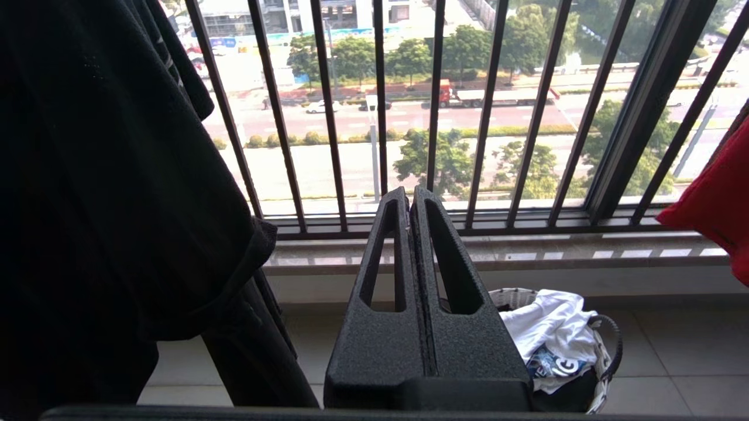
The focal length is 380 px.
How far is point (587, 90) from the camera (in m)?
0.953
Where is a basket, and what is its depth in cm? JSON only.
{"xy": [516, 297], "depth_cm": 101.6}
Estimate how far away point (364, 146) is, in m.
1.080
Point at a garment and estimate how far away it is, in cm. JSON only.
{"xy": [550, 331], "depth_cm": 91.2}
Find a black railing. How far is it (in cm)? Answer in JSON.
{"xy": [601, 215], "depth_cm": 120.0}
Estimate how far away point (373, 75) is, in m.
0.935
